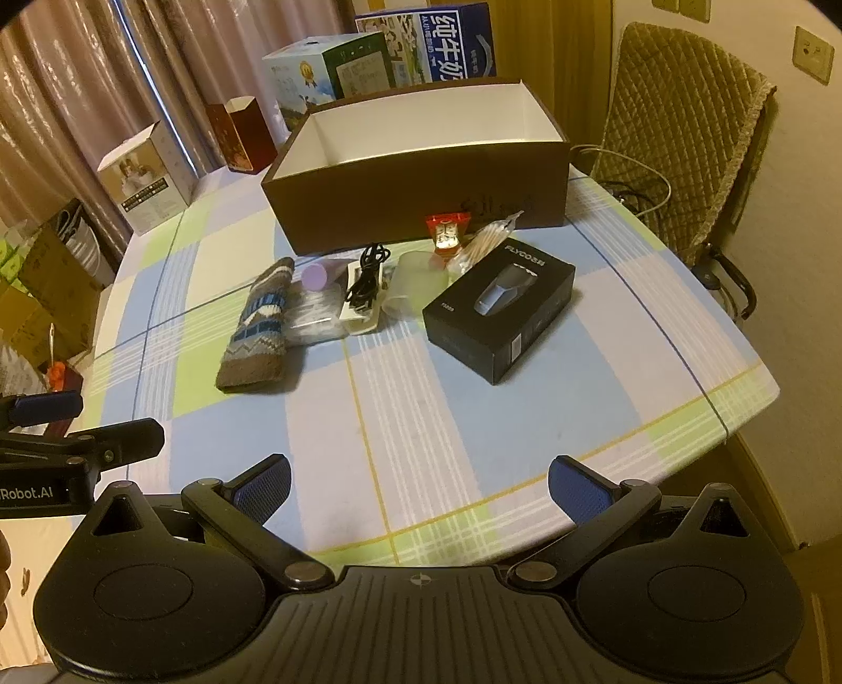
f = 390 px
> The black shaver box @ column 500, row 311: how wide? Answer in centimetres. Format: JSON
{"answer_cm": 8.6}
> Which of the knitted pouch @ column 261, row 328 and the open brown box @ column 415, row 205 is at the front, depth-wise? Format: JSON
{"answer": "knitted pouch"}
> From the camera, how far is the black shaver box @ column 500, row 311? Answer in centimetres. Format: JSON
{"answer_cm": 32.0}
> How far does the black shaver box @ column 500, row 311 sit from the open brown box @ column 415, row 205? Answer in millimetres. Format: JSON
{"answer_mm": 179}
